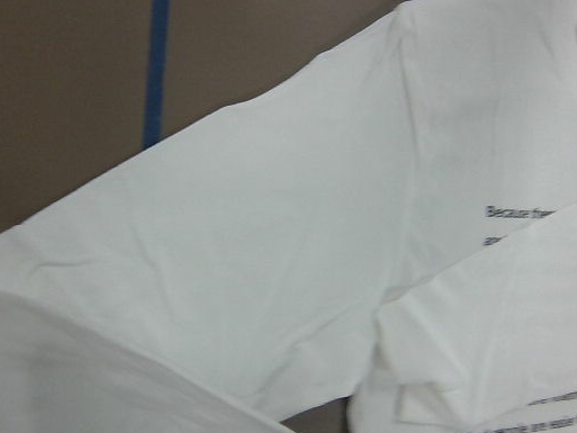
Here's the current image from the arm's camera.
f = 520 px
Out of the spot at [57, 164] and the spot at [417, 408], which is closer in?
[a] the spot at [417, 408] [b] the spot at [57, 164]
b
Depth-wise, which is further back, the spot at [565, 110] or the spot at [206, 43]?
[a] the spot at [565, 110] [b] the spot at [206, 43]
a
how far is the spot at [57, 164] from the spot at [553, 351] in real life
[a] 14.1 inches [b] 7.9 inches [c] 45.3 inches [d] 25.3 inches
a
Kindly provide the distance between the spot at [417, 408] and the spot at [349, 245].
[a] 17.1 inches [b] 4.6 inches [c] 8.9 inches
b
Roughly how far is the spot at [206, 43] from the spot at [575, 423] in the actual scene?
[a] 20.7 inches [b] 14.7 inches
b
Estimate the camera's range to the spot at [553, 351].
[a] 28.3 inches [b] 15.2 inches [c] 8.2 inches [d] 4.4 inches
b
